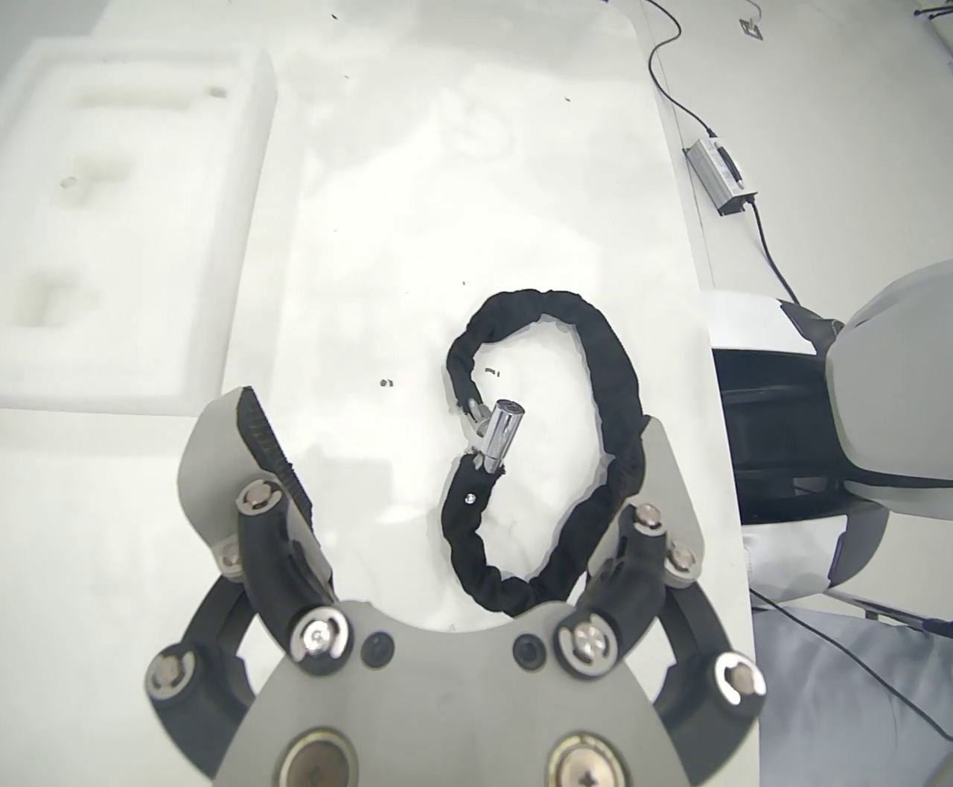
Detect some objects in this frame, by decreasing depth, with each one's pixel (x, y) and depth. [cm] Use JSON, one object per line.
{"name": "silver power adapter", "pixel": [719, 174], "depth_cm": 115.0}
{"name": "black chain lock", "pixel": [613, 377], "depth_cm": 27.1}
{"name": "white foam tray", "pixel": [129, 171], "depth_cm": 23.3}

